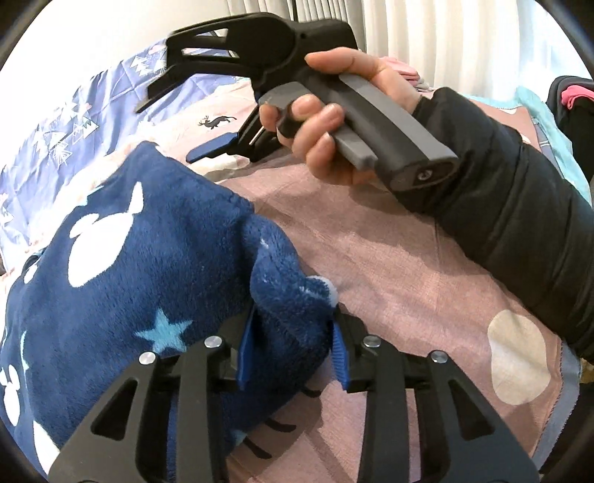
- the spot at <339, 137> depth estimate: 11.0 centimetres
- sensor-to-spot at <314, 116> distance: 11.3 centimetres
- far object the spot at <381, 348> vs the spot at <201, 167>: the spot at <201, 167>
- depth order the spot at <375, 98> vs the spot at <135, 380> - farther: the spot at <375, 98>
- the spot at <250, 156> z-depth: 20.4 centimetres
